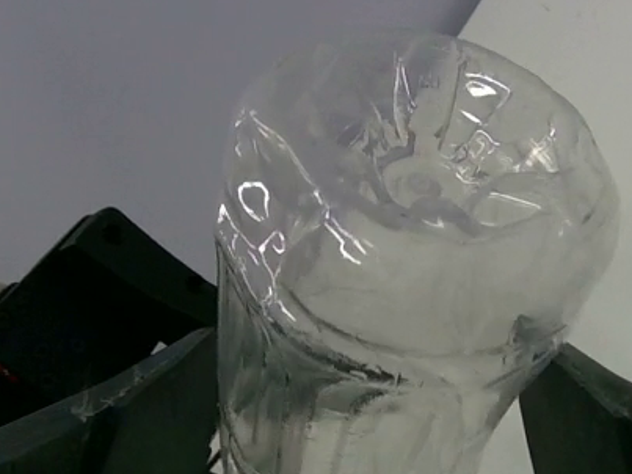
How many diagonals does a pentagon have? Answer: A pentagon has five diagonals.
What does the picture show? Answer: The picture shows a close view of a transparent plastic bottle held between dark gripper fingers.
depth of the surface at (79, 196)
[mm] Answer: roughly 726mm
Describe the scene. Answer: A clear, empty-looking plastic bottle with its base facing the camera sits between two dark gripper fingers. A black object is on the left behind it. The background is plain, with a greyish area and a paler area on the right.
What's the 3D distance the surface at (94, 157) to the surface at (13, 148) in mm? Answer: roughly 78mm
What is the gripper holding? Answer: A clear plastic bottle
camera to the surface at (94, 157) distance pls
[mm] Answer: roughly 715mm
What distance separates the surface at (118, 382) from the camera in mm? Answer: roughly 111mm
